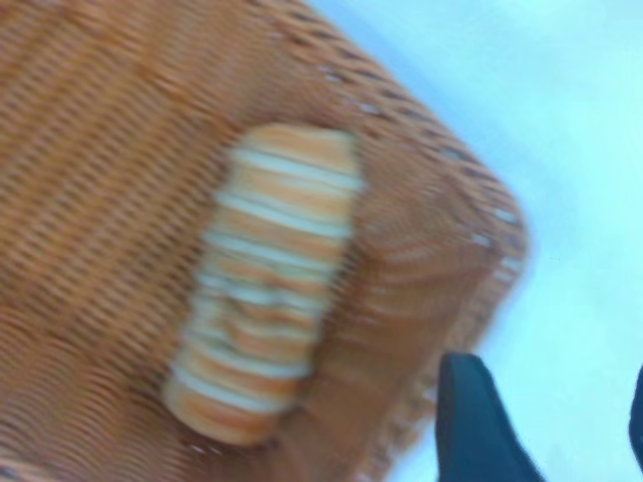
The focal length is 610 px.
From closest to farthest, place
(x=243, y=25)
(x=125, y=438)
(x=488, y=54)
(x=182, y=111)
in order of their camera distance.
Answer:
1. (x=243, y=25)
2. (x=125, y=438)
3. (x=182, y=111)
4. (x=488, y=54)

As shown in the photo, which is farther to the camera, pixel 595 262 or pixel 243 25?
pixel 595 262

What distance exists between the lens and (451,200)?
0.270 meters

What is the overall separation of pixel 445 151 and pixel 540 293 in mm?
151

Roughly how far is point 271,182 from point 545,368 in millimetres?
215

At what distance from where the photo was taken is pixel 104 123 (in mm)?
295

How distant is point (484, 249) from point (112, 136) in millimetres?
182

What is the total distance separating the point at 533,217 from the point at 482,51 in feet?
0.337

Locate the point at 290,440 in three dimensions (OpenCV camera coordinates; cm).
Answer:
(-1.1, 8.7, 27.4)

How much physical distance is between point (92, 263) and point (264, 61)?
12.5cm

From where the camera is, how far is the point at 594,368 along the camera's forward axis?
375 mm

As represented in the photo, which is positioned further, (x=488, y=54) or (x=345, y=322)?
(x=488, y=54)

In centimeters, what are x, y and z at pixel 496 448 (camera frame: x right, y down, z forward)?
(2.6, 3.0, 9.0)

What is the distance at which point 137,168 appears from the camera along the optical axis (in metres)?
0.299

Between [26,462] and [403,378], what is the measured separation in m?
0.147

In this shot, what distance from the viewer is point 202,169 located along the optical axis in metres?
0.310

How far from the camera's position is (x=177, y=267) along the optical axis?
30.7 cm

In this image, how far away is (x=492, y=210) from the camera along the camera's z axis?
10.32 inches

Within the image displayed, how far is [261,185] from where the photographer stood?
0.833 ft

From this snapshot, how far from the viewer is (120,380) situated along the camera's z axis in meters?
0.289

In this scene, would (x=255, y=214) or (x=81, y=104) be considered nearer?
(x=255, y=214)

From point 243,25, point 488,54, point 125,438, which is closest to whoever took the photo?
point 243,25

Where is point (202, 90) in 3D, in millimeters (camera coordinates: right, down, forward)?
(-54, -74, 293)
